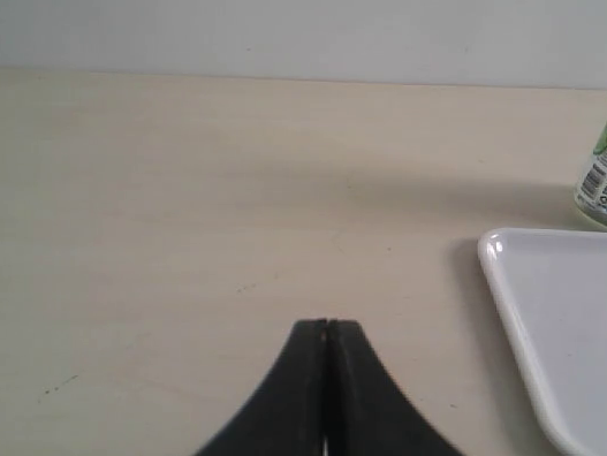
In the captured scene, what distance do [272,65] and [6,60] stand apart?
0.952ft

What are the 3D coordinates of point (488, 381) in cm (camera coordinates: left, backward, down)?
(-10.7, -32.7, 8.9)

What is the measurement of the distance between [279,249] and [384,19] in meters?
0.34

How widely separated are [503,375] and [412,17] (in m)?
0.43

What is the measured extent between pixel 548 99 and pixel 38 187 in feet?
1.79

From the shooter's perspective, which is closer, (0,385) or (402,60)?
(0,385)

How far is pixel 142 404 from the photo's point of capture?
30.9 centimetres

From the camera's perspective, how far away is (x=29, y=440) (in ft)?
0.95

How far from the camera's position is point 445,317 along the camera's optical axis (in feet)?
1.20

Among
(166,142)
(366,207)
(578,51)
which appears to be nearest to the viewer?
(366,207)

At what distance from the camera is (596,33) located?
636 mm

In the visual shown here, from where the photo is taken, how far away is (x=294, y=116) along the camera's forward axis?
58.6 cm

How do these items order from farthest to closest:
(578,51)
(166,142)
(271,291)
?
(578,51) > (166,142) > (271,291)

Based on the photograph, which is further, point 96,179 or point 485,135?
point 485,135

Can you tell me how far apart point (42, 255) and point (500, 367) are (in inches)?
12.18

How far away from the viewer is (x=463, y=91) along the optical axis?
65.8 centimetres

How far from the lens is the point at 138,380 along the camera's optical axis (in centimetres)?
32.0

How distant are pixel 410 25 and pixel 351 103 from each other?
109 millimetres

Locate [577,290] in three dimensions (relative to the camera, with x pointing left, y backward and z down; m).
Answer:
(-0.189, -0.388, 0.043)

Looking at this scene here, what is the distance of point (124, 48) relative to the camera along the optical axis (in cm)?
63.2

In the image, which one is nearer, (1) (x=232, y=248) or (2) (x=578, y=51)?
(1) (x=232, y=248)

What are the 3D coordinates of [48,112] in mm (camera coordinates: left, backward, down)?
(249, -567, -114)

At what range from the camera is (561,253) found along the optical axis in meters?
0.42
